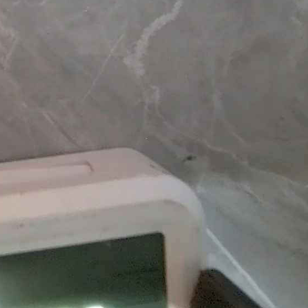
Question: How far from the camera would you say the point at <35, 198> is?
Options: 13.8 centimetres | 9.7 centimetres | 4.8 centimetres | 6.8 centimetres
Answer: 9.7 centimetres

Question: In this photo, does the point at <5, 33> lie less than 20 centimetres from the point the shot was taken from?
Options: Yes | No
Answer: Yes

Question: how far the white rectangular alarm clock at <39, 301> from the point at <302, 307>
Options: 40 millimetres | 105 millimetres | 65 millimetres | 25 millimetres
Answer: 105 millimetres

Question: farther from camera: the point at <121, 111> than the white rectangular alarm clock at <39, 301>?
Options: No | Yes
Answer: Yes

